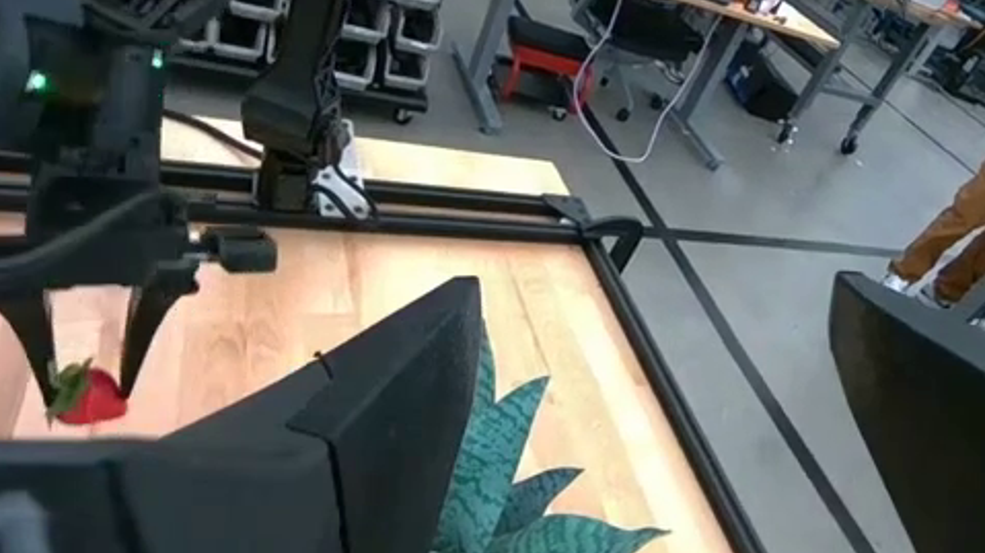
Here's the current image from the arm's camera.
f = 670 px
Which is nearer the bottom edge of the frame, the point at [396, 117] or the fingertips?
the fingertips

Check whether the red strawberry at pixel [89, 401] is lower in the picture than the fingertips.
yes

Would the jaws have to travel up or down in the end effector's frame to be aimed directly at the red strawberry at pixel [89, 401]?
down

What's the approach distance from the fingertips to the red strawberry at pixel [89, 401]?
about 21.2 cm

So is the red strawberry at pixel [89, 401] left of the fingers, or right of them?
left

